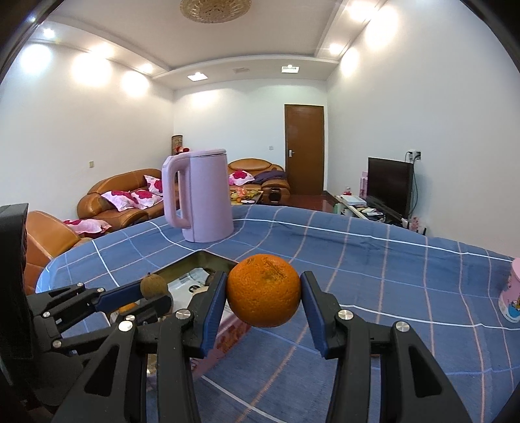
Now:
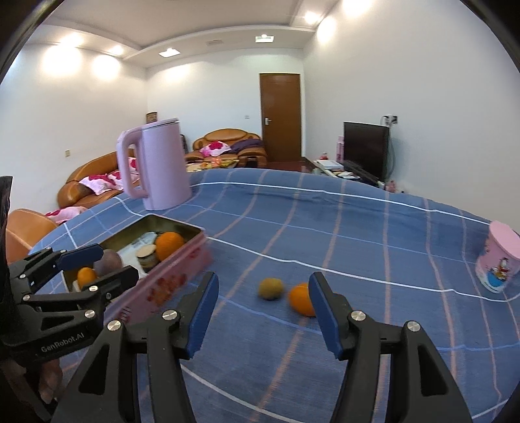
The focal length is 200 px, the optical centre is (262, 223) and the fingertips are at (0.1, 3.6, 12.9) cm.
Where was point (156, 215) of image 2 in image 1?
[206, 251]
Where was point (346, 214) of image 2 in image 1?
[390, 259]
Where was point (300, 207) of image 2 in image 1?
[349, 251]
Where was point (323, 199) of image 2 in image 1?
[370, 244]
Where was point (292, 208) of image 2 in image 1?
[342, 252]
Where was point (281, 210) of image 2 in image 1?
[330, 253]
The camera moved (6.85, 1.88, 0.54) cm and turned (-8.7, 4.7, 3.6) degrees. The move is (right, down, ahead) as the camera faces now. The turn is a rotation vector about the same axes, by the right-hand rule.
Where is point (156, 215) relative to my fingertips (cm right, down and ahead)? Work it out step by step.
Match in image 1: (206, 251)
Lens distortion: too large to triangulate
Depth ≈ 31.0 cm
Right of the camera ≈ -18.3 cm
Down from the camera ≈ -1.4 cm
Offset = (right, down, depth) − fingertips = (-18.3, -1.4, 31.0) − (0.1, 3.6, 12.9) = (-18.4, -5.0, 18.1) cm
Between the fingers? no
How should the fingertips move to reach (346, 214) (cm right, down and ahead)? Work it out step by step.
Match in image 1: (390, 259)
Lens distortion: too large to triangulate
Depth ≈ 33.5 cm
Right of the camera ≈ 15.0 cm
Down from the camera ≈ -1.6 cm
Offset = (right, down, depth) − fingertips = (15.0, -1.6, 33.5) − (0.1, 3.6, 12.9) = (14.9, -5.2, 20.6) cm
Between the fingers? no
